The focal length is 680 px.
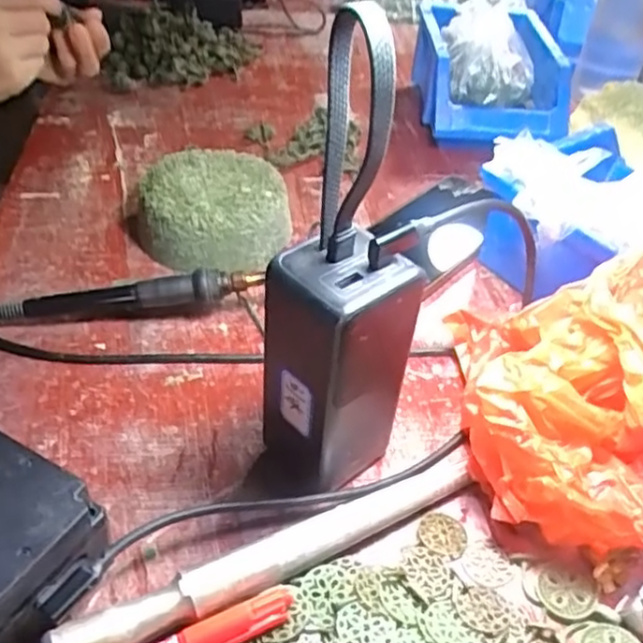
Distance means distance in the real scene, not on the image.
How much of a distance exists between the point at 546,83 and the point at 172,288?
0.471m

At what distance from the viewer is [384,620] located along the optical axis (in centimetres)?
30.0

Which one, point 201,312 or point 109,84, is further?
point 109,84

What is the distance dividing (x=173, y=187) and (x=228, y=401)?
0.173m

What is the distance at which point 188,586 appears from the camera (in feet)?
0.959

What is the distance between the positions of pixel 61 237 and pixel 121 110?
207mm

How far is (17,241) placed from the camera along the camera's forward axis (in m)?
0.502

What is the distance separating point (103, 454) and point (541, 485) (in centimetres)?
22.7

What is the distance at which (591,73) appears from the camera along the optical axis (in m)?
0.812

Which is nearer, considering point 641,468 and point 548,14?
point 641,468

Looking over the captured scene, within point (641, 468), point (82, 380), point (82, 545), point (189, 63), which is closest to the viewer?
point (82, 545)

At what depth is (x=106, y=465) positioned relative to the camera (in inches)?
14.31

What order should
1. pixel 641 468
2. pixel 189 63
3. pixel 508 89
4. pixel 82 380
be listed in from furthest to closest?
pixel 189 63, pixel 508 89, pixel 82 380, pixel 641 468

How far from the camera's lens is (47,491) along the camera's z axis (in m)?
0.290

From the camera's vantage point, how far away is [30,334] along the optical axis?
16.99 inches

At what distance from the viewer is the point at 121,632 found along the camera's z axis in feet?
0.913

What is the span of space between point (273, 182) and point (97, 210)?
14.1 cm

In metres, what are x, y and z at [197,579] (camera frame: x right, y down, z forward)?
(-0.054, 0.113, 0.295)

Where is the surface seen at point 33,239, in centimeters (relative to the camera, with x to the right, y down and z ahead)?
(-20.9, -5.9, 50.8)

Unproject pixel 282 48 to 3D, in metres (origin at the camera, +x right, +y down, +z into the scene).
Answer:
(-0.048, -0.334, 0.856)

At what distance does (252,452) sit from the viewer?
0.378 metres

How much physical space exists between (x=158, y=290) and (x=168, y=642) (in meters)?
0.222
